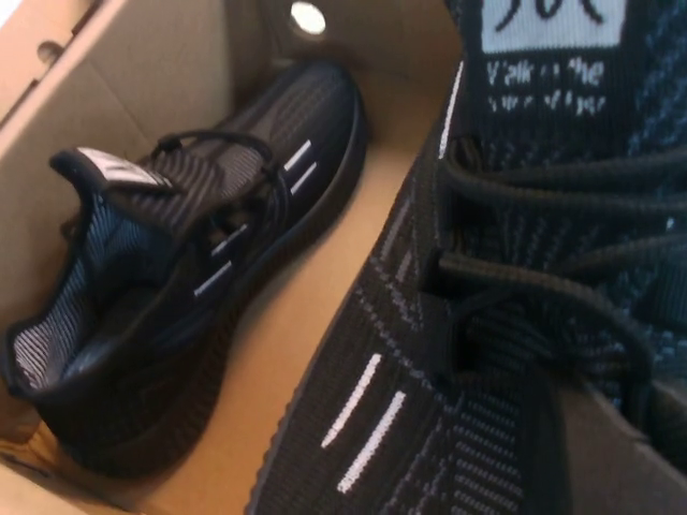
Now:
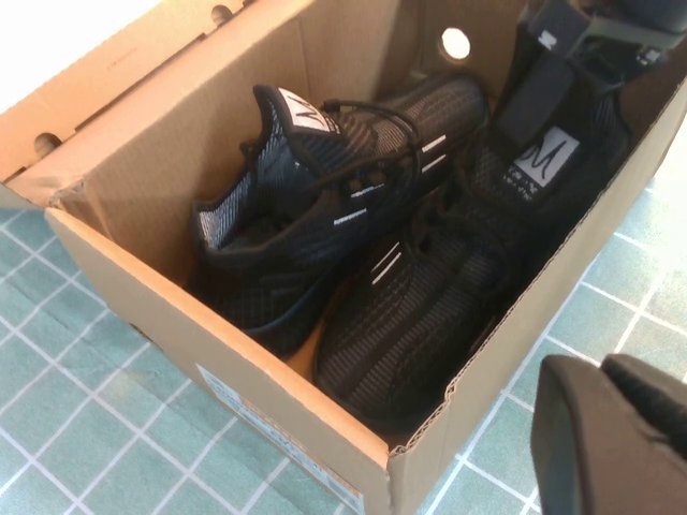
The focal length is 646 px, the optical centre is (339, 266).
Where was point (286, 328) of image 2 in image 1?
[177, 423]
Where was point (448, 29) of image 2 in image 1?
[294, 3]
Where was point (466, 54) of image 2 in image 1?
[323, 26]
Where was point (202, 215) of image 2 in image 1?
[21, 337]
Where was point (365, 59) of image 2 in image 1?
[203, 69]
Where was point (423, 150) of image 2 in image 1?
[286, 168]
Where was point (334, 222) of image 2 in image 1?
[194, 293]
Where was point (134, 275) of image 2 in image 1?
out of view
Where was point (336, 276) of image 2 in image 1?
[223, 342]
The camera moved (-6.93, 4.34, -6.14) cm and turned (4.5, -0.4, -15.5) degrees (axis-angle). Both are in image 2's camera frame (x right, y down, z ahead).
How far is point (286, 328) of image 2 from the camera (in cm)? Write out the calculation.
Match in image 1: (177, 423)
Lens distortion: small
With the camera's turn undone = (177, 423) rotated by (-4.5, 0.4, 15.5) degrees = (135, 427)
Parallax in x = 135 - 286 = -151 px
Pixels from centre = 135 - 339 = -204 px
Depth = (focal length · move right - pixels from centre · move ahead) / parallax = (646 · (-6.93) - (-204) · (-6.14)) / (-151) = (-4476.78 - 1252.56) / (-151) = -5729.34 / (-151) = 37.9 cm
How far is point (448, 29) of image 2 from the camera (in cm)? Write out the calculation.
Match in image 1: (294, 3)
Lens distortion: small
With the camera's turn undone = (294, 3) rotated by (-4.5, 0.4, 15.5) degrees = (363, 58)
Parallax in x = 363 - 448 = -85 px
Pixels from centre = 363 - 339 = 24 px
Depth = (focal length · move right - pixels from centre · move ahead) / parallax = (646 · (-6.93) - 24 · (-6.14)) / (-85) = (-4476.78 - (-147.36)) / (-85) = -4329.42 / (-85) = 50.9 cm
